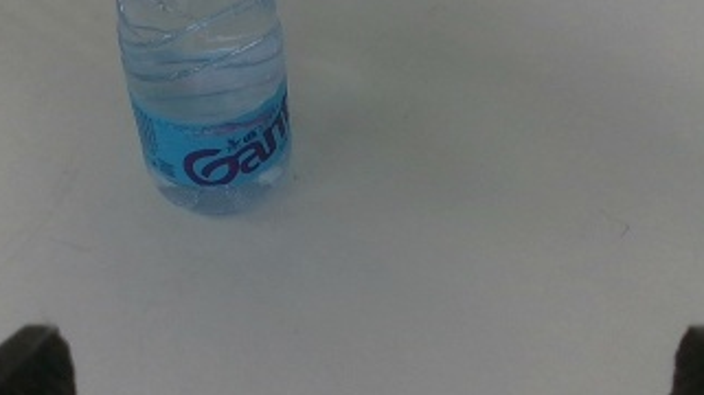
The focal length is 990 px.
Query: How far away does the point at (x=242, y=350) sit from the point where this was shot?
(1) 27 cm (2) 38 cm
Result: (2) 38 cm
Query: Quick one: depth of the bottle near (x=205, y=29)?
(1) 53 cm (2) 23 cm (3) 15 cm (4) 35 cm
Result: (4) 35 cm
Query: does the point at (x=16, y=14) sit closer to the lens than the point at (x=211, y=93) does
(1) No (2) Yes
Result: (1) No
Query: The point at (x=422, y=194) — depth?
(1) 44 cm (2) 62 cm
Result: (1) 44 cm
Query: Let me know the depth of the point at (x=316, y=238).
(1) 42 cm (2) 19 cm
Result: (1) 42 cm
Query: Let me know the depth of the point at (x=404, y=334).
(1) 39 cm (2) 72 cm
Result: (1) 39 cm
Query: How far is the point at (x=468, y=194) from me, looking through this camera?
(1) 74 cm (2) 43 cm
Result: (2) 43 cm
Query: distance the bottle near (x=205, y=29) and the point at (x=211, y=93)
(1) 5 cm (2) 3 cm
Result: (2) 3 cm
